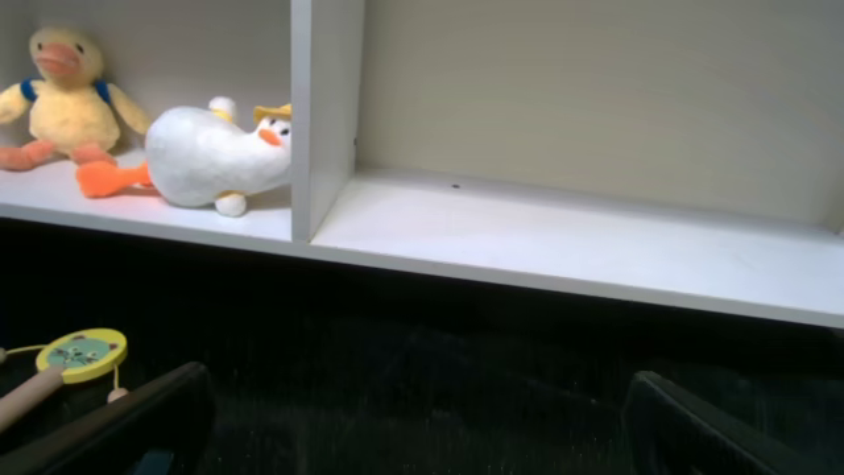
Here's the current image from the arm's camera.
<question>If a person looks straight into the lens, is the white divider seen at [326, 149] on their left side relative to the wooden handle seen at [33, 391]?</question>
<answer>yes</answer>
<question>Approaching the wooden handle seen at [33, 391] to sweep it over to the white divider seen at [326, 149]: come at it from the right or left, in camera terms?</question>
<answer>left</answer>
